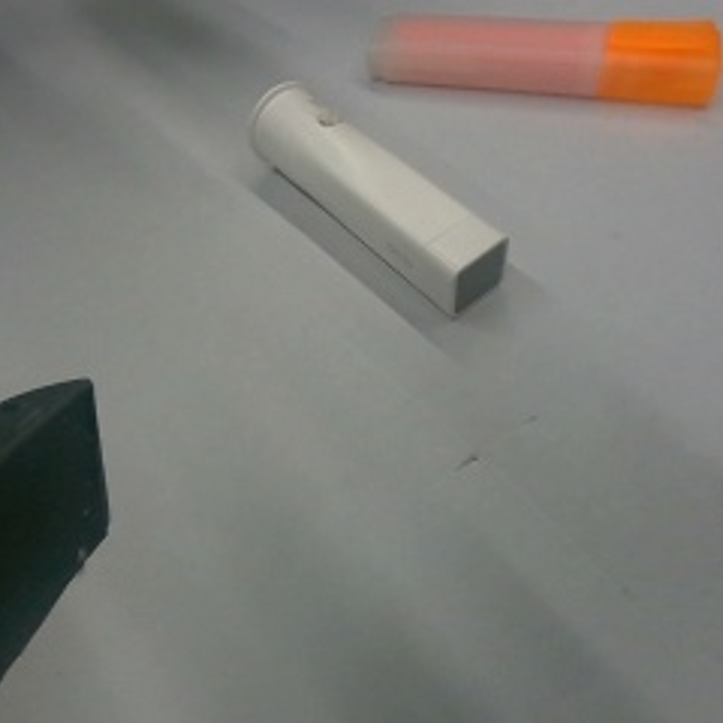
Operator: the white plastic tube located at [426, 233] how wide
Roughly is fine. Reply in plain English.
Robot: The true width of the white plastic tube located at [426, 233] is 22 millimeters.
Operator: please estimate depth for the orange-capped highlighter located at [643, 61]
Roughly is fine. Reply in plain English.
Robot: From where the picture was taken, the orange-capped highlighter located at [643, 61] is about 206 millimeters away.
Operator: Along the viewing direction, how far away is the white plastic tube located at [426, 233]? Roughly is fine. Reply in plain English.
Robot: Looking through the camera, the white plastic tube located at [426, 233] is about 166 millimeters away.
